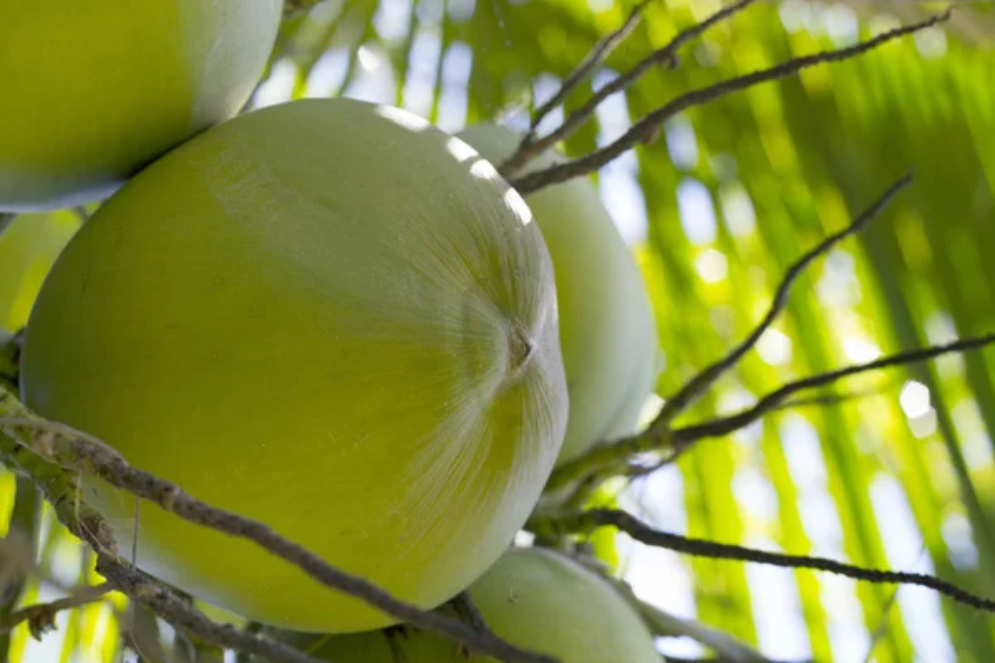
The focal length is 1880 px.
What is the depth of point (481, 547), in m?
0.746
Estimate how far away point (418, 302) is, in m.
0.695
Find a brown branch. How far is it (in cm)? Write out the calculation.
Position in the image: (700, 100)
Opposite edges: (514, 186), (949, 10)
Span in pixels = √((949 - 514)² + (186 - 10)²) = 469 px
Physical span ≈ 19.7 cm
Distance = focal length · physical span / span in pixels = 1880 · 19.7 / 469 = 79.0 cm
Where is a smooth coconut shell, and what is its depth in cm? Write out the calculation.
Position in the image: (310, 358)
Opposite edges: (87, 224), (539, 488)
Span in pixels = √((539 - 87)² + (488 - 224)²) = 523 px
Physical span ≈ 19.7 cm
Distance = focal length · physical span / span in pixels = 1880 · 19.7 / 523 = 70.8 cm
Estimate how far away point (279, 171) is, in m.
0.726
